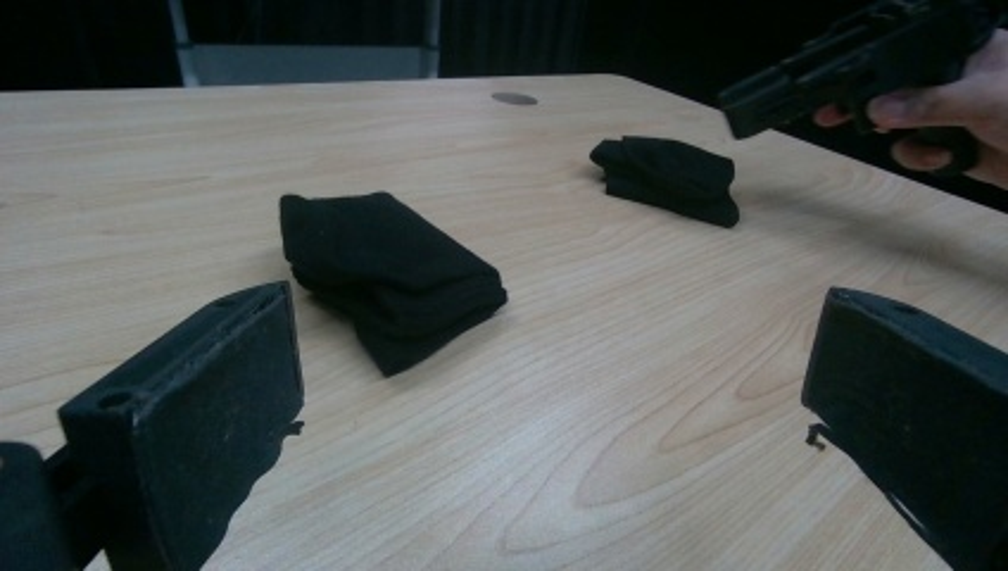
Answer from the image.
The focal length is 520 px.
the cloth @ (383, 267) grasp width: 81 millimetres
